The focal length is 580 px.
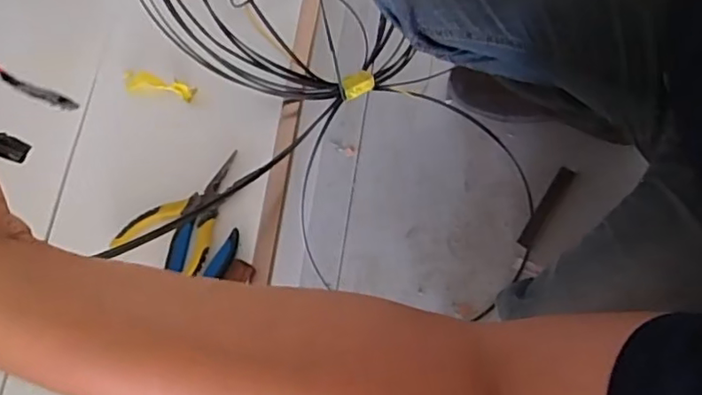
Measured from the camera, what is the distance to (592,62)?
0.485 metres

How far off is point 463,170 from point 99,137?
0.450m

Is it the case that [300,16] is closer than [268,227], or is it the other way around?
[268,227]

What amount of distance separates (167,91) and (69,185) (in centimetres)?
14.1

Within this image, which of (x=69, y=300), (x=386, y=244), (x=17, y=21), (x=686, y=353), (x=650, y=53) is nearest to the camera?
(x=69, y=300)

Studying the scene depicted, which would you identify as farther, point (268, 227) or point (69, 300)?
point (268, 227)

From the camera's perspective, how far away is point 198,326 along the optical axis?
9.85 inches

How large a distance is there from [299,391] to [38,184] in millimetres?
430

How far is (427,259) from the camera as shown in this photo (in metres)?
0.757

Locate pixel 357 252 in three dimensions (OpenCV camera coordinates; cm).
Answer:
(0.9, 7.3, 76.4)

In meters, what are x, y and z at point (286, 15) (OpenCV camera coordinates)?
(-0.072, -0.204, 0.653)

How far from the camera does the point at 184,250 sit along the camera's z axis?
22.13 inches

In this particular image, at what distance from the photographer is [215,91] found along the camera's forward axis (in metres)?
0.635

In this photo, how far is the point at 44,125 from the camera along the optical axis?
56.6 centimetres

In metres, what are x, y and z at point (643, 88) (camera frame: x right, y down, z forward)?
(0.246, -0.092, 0.489)

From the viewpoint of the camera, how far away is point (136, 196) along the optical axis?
58.9 centimetres

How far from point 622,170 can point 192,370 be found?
2.172ft

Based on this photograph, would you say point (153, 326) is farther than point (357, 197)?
No

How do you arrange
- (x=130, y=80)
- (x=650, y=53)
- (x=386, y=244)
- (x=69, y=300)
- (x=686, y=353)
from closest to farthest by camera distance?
(x=69, y=300) < (x=686, y=353) < (x=650, y=53) < (x=130, y=80) < (x=386, y=244)

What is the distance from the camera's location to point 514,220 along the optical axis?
756 mm

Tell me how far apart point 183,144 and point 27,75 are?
0.159 meters

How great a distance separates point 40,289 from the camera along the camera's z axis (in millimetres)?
228

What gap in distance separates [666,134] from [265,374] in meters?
0.427
